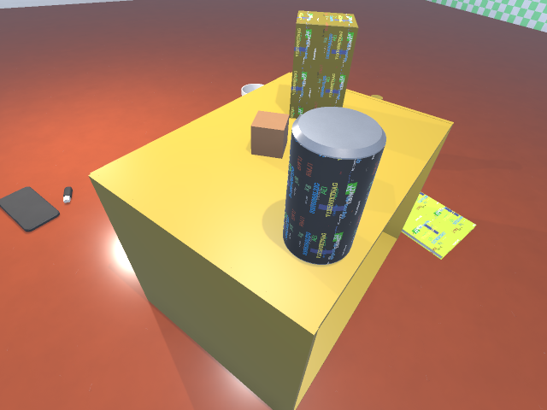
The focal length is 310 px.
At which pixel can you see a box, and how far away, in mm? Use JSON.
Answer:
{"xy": [321, 60], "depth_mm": 410}

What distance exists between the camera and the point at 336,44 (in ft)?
1.299

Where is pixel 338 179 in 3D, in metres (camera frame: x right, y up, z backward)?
(0.043, 0.017, -0.208)

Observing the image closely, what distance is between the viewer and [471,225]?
699mm

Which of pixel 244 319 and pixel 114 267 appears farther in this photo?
pixel 114 267

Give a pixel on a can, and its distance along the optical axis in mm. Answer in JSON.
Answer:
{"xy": [329, 181], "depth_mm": 210}

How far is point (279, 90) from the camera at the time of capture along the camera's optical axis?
1.776ft

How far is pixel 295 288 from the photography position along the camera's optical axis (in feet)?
0.856

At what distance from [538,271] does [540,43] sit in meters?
1.856

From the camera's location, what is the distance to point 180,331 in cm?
51.1

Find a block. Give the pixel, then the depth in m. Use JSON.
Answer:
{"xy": [269, 134], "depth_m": 0.375}

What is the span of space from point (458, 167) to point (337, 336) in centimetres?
63.9

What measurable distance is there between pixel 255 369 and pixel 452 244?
500 mm

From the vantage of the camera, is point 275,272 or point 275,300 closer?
point 275,300

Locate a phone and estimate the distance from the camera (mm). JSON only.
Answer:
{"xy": [28, 208], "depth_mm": 687}

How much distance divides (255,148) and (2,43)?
1.796 m

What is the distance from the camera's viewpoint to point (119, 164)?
0.375 m

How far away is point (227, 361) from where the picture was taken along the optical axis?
44.2 centimetres

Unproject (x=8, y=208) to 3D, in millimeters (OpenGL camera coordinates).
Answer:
(-583, -8, -685)

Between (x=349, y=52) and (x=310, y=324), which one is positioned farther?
(x=349, y=52)

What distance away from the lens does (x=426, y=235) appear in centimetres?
67.1
